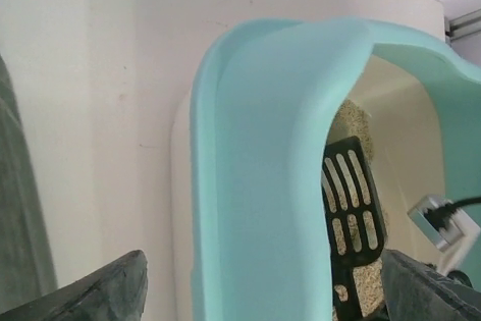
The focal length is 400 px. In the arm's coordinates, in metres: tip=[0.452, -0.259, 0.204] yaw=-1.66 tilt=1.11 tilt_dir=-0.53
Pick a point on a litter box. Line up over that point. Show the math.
Litter box: pixel (273, 81)
Where the gripper would land: (101, 250)
Error right in the picture ≈ 0.050 m
Error up in the picture ≈ 0.099 m
Picture right, in the arm's axes = (cos(yaw), sin(yaw)) = (cos(-1.66), sin(-1.66)) = (-0.089, -0.996)
Picture up, in the arm's axes = (-sin(yaw), cos(yaw)) = (0.996, -0.089)
Move = error right · picture right + error up · picture up = 0.050 · (-0.089, -0.996) + 0.099 · (0.996, -0.089) = (0.094, -0.059) m
Goal = tip + move = (0.452, -0.259) + (0.094, -0.059) = (0.546, -0.318) m
Length of the move = √(0.094² + (-0.059)²) = 0.111 m
Lined up before moving (within 0.02 m)? 0.111 ≥ 0.02, so no
